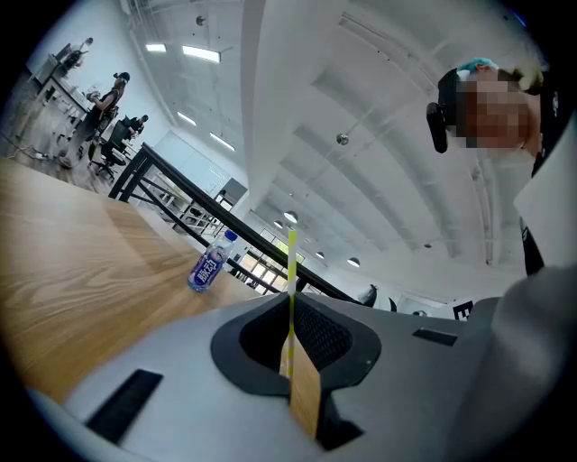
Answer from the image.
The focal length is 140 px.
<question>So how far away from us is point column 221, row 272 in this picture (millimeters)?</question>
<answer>around 603 mm</answer>
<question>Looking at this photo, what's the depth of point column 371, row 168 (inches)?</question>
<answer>around 103.3 in</answer>
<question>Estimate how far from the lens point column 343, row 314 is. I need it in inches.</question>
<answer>around 2.8 in</answer>
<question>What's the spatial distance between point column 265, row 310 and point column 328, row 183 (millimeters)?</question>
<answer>around 4155 mm</answer>
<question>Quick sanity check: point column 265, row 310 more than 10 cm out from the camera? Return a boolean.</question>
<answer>false</answer>
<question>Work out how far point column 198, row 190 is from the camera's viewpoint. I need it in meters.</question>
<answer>around 0.712 m</answer>
